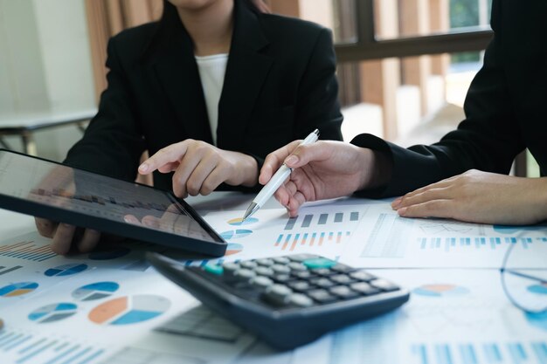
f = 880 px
To fit around the white pen located at (276, 181), the fingers should spread 1.2 cm.
Of the white pen located at (276, 181) and the calculator, the one sitting further away is the white pen.
The bigger of the two, the white pen located at (276, 181) or the calculator, is the calculator.
